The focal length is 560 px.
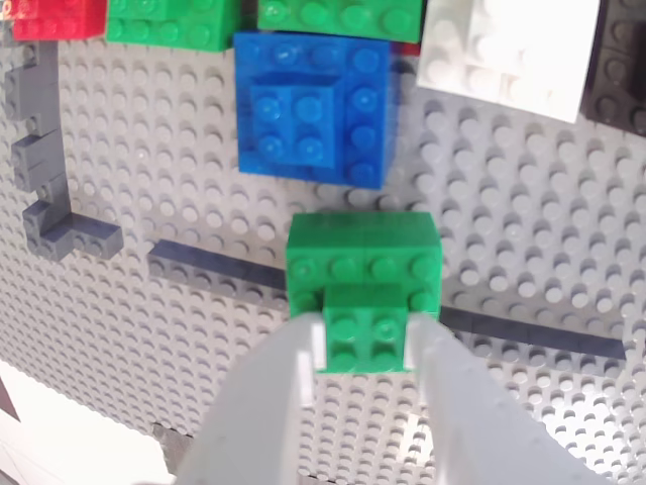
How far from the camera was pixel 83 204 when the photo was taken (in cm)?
17.0

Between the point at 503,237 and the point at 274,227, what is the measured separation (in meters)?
0.06

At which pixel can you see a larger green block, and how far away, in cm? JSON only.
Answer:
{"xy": [363, 258], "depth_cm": 11.7}

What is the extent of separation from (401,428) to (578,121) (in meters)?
0.12

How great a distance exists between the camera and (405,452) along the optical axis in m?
0.19

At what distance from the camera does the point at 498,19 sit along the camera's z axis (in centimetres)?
8.6

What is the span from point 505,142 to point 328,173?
0.04 m

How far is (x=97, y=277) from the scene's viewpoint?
186mm

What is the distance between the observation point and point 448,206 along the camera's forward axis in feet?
0.45

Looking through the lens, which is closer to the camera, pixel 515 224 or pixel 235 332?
pixel 515 224

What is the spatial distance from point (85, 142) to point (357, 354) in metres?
0.11

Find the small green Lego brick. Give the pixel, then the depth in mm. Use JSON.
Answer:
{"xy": [365, 329], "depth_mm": 113}

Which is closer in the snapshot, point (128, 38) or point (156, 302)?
point (128, 38)

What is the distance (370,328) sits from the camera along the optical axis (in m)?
0.11

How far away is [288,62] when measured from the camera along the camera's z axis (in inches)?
4.11

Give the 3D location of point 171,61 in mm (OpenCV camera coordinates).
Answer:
(-49, -43, 136)

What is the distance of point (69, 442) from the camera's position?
0.28 m

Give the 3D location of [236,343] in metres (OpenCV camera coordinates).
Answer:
(-0.040, 0.041, 0.181)

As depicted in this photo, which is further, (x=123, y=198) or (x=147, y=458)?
(x=147, y=458)
